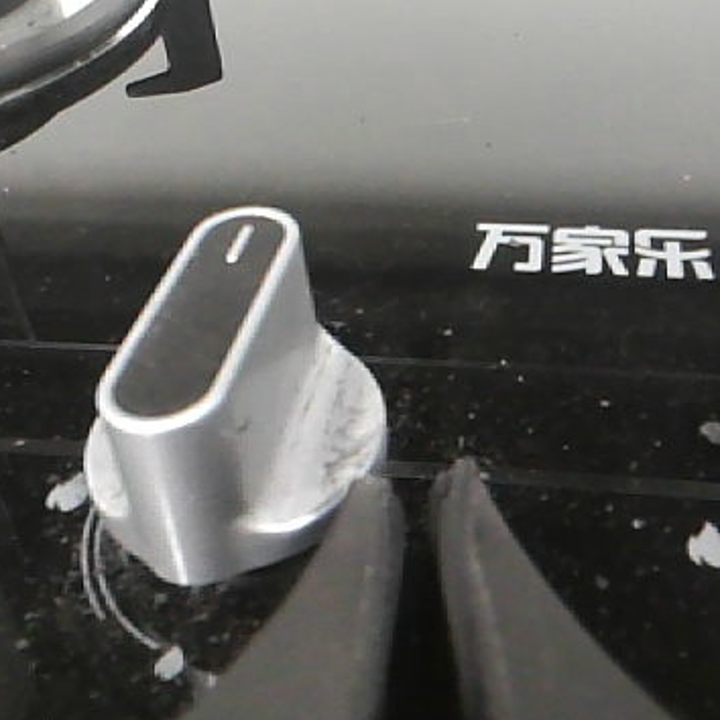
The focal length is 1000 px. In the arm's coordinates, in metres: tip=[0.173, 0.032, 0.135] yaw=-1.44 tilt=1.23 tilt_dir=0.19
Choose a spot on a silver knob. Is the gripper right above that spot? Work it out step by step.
Silver knob: at (222, 397)
Spot straight below the gripper: (435, 681)
Error right in the image ~ -0.021 m
Error up in the image ~ 0.015 m
Image right, in the arm's axes = (cos(yaw), sin(yaw)) = (cos(-1.44), sin(-1.44)) = (0.130, -0.991)
Image up, in the arm's axes = (-sin(yaw), cos(yaw)) = (0.991, 0.130)
Move = error right * image right + error up * image up = -0.021 * (0.130, -0.991) + 0.015 * (0.991, 0.130) = (0.012, 0.023) m
Target = tip + move = (0.173, 0.032) + (0.012, 0.023) = (0.185, 0.055) m
Distance to move = sqrt(0.012**2 + 0.023**2) = 0.026 m
Lined up (within 0.02 m)? 0.026 >= 0.02, so no
